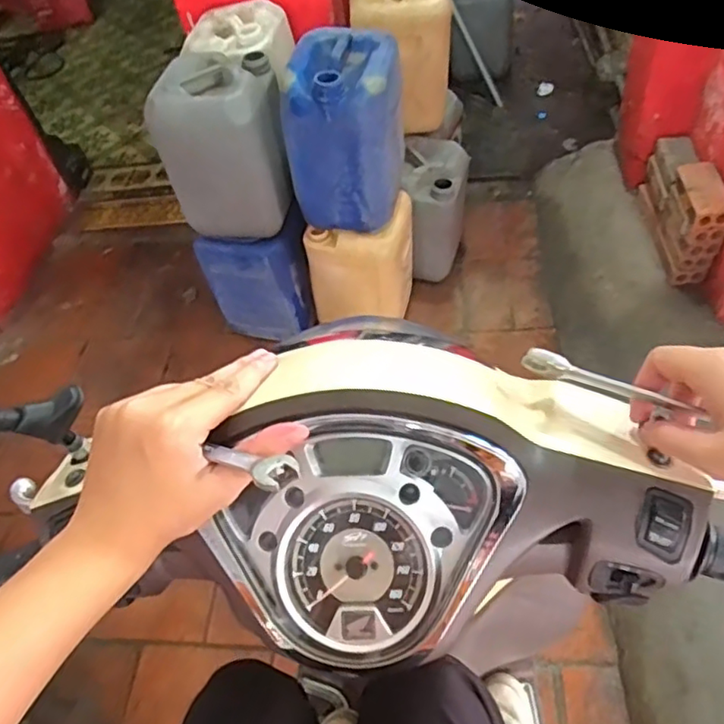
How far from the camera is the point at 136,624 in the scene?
1.322 meters

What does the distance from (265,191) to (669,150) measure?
4.013 ft

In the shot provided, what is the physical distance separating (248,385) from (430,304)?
157.8 cm

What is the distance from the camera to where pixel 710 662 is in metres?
1.148

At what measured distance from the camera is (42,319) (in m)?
2.030

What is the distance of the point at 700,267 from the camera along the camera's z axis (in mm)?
1683

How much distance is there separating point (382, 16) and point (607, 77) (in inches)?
52.43

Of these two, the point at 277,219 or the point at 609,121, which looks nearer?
the point at 277,219

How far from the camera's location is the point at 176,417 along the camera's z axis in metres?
0.332

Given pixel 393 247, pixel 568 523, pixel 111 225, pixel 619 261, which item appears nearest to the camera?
pixel 568 523

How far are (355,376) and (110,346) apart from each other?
68.20 inches

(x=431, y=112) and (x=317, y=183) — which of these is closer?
(x=317, y=183)

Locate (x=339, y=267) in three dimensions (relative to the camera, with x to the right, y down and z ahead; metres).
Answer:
(-0.059, -0.249, 1.574)

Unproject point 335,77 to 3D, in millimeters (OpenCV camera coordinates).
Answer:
(-55, -599, 1262)

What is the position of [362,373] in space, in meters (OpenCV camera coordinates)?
(0.000, 0.007, 0.399)

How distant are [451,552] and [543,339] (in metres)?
1.554

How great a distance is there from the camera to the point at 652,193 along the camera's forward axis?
6.143ft

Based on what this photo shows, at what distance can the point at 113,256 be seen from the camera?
214.7 cm

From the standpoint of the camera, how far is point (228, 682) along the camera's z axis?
52.0 centimetres

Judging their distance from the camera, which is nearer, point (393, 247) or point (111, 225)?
point (393, 247)

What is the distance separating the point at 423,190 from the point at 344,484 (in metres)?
1.424

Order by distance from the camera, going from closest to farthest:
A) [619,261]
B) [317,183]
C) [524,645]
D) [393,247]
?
[524,645] → [317,183] → [393,247] → [619,261]

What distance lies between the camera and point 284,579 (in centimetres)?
37.1
